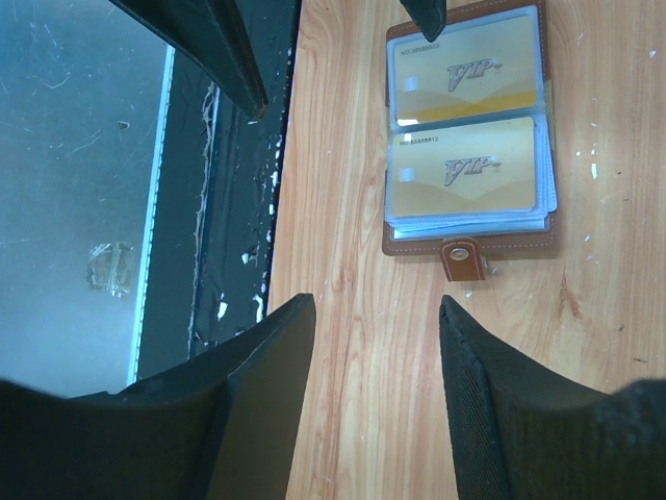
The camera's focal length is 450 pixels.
Input: With col = int(2 * x / width), which index would the wallet get, column 1 or column 0?
Output: column 1
Input: Suppose two grippers wait at opposite side edges of the image. Which one, right or left, has the longer reach to the wallet?
Output: left
